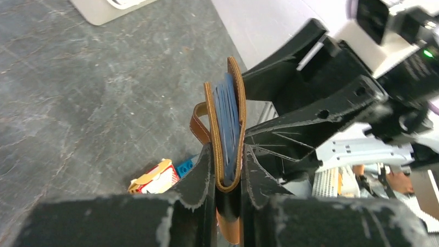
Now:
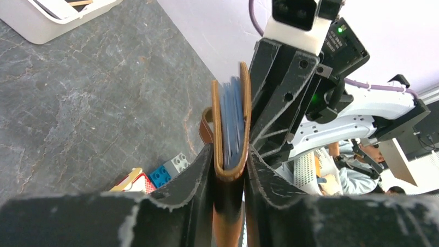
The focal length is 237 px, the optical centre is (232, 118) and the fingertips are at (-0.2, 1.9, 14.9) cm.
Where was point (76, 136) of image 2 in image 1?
[116, 119]
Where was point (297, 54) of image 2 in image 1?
[360, 78]
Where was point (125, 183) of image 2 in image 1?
[154, 173]
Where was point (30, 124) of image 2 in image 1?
[78, 102]
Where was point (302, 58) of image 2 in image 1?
[363, 84]
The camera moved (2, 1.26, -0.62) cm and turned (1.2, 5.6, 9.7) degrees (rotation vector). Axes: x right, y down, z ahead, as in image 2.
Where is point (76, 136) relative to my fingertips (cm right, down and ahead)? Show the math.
In image 1: (116, 119)
Lens distortion: small, but the parallax is too slight for a reliable depth
Depth by eye ≈ 29.3 cm
Right of the camera ≈ -19.5 cm
Down from the camera ≈ 2.2 cm
Offset = (right, down, depth) - fingertips = (-19.5, 2.2, 29.3) - (-0.2, 1.9, 14.9) = (-19.3, 0.3, 14.4) cm
If I closed now, would that point be between the fingertips? no
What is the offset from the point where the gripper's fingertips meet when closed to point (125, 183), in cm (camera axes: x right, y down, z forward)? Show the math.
In image 1: (154, 173)
Lens distortion: small, but the parallax is too slight for a reliable depth
Depth by eye ≈ 29.2 cm
Right of the camera = (x - centre x) × depth / focal length = (125 - 232) × 29.2 / 237 = -13.2 cm
Down from the camera = (y - centre y) × depth / focal length = (183 - 118) × 29.2 / 237 = 8.0 cm
Offset = (right, down, depth) - fingertips = (-13.2, 8.0, 29.2) - (-0.2, 1.9, 14.9) = (-13.0, 6.1, 14.3) cm
If I closed now, would that point be between the fingertips? no
